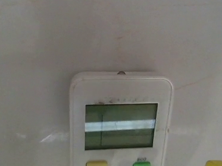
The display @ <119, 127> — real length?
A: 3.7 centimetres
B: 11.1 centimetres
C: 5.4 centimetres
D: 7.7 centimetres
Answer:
A
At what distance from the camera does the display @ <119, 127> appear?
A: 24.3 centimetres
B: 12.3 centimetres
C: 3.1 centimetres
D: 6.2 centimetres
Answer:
B
